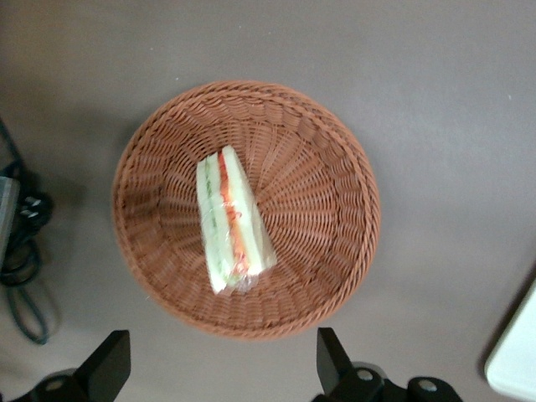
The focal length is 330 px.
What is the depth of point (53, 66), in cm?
37.7
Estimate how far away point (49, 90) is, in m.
0.384
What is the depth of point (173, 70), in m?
0.368
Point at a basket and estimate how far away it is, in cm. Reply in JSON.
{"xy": [306, 165], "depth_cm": 37.1}
